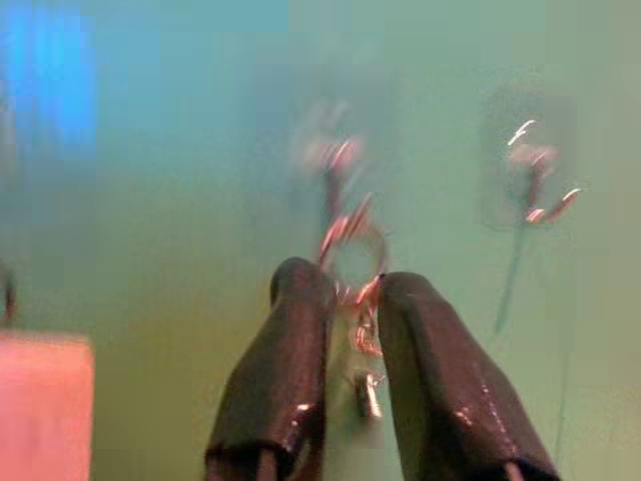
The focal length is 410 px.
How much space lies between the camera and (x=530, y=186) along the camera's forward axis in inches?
6.28

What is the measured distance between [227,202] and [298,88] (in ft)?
0.125

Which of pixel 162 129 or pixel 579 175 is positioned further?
pixel 579 175

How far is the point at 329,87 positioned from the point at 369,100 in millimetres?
14

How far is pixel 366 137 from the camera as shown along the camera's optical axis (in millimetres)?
125

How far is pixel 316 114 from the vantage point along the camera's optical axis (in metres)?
0.117

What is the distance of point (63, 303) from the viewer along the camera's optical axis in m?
0.097

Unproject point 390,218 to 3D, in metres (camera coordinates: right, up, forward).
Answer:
(0.021, 0.007, 0.131)

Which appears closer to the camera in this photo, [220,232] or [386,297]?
[386,297]

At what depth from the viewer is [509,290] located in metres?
0.161

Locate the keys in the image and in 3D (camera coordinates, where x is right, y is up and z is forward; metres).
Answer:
[363,345], at (0.012, -0.032, 0.127)

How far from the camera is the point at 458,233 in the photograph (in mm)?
146

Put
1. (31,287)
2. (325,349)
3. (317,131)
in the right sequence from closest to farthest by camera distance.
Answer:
(325,349) < (31,287) < (317,131)

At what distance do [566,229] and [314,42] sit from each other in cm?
13.0

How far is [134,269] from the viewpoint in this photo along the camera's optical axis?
0.337 feet

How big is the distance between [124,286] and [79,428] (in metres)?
0.033

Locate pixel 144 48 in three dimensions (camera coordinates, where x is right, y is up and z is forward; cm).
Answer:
(-4.3, 4.7, 9.8)

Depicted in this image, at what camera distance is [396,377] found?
0.079 metres
